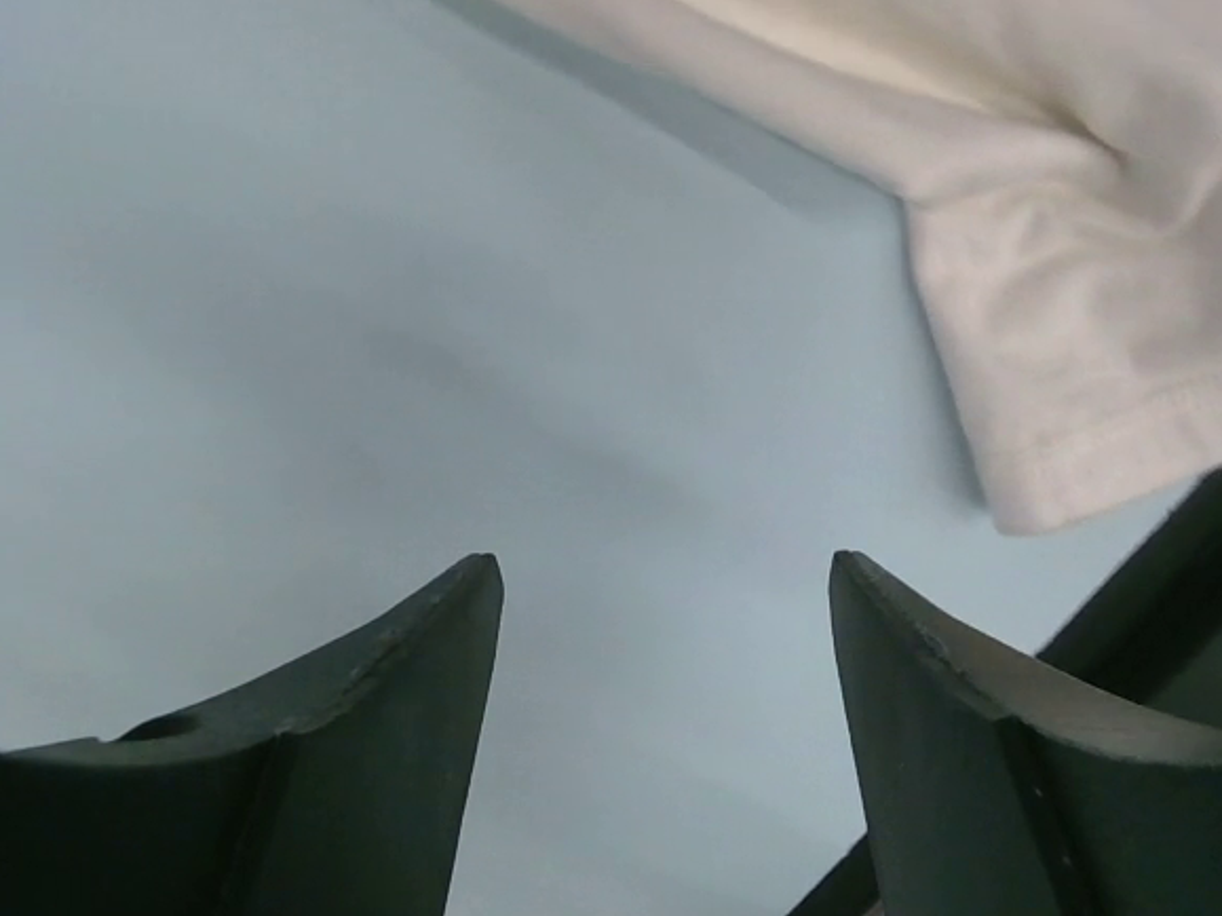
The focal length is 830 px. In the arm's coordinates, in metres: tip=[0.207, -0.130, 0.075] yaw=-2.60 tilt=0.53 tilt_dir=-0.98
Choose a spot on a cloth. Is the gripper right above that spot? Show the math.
Cloth: at (1102, 136)
Where the gripper would land: (671, 454)
Offset right in the image ≈ 0.096 m
Offset up in the image ≈ 0.076 m
Image right, in the arm's axes = (cos(yaw), sin(yaw)) = (cos(-2.60), sin(-2.60)) = (-0.857, -0.516)
Image up, in the arm's axes = (-sin(yaw), cos(yaw)) = (0.516, -0.857)
Move = offset right · image right + offset up · image up = 0.096 · (-0.857, -0.516) + 0.076 · (0.516, -0.857) = (-0.043, -0.115) m
Target = tip + move = (0.207, -0.130) + (-0.043, -0.115) = (0.164, -0.245) m
Distance to move = √((-0.043)² + (-0.115)²) = 0.123 m
Lined up (within 0.02 m)? 0.123 ≥ 0.02, so no
